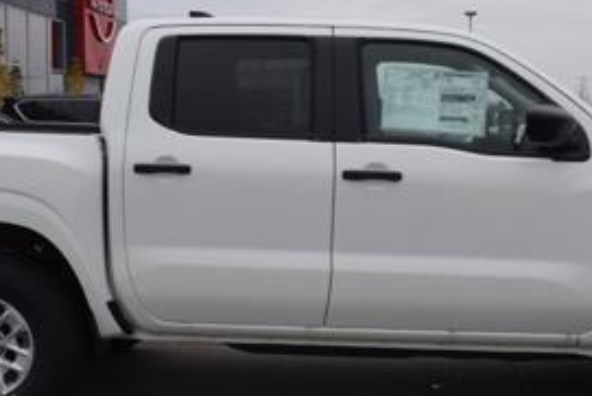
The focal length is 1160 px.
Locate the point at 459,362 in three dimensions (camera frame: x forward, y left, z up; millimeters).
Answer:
(7107, -1010, -1009)

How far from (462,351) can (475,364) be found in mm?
1712

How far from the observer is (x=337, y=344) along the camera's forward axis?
17.9 ft

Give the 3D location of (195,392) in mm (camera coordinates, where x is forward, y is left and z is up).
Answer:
(6442, 552, -1073)

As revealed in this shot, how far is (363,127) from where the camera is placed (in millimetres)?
5352

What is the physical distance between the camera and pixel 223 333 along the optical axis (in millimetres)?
5505

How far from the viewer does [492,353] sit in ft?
17.7

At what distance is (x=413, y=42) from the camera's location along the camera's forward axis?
5.44 metres

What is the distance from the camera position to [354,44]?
215 inches

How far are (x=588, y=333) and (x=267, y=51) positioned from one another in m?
2.00

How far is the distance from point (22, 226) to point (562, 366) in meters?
3.39

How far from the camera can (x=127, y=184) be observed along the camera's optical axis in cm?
539

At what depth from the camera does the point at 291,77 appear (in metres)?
5.47

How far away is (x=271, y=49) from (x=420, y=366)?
8.01 ft

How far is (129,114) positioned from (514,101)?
180 centimetres

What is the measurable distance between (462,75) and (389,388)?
199cm

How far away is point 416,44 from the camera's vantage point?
544cm

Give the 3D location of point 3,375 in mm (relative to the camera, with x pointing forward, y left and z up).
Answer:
(5581, 1384, -838)
